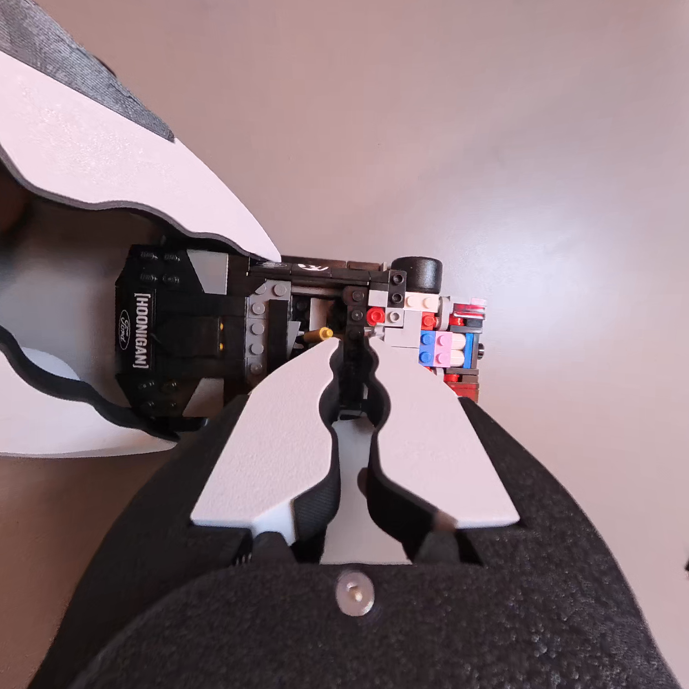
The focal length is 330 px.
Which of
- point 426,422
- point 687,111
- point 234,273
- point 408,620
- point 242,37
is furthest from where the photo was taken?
point 687,111

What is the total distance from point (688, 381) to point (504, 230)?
144 mm

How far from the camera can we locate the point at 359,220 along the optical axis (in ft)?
0.537

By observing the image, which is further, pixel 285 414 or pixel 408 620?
pixel 285 414

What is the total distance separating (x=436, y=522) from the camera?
0.062 metres

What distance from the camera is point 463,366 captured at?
148mm

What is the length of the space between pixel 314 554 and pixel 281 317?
12.3cm

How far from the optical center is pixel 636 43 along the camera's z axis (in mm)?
175

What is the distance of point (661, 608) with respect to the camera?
0.609 ft

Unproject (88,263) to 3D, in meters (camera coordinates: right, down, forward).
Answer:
(-0.113, -0.035, 0.152)

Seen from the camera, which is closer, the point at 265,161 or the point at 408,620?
the point at 408,620

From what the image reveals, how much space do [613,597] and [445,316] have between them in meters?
0.109

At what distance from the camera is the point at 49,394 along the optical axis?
104mm

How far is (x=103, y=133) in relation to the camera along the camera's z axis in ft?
0.308

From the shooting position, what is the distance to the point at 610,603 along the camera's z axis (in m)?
0.048

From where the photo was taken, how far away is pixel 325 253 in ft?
0.532

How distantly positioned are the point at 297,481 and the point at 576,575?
53mm

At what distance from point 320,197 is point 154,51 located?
9.1 cm

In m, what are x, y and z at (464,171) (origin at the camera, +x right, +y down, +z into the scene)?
(0.061, -0.086, 0.168)

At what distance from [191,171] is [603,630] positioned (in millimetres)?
146

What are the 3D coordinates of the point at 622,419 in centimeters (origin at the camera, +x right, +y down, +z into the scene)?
(16.0, 4.4, 18.0)

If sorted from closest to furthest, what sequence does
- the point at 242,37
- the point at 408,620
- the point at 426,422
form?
the point at 408,620 < the point at 426,422 < the point at 242,37
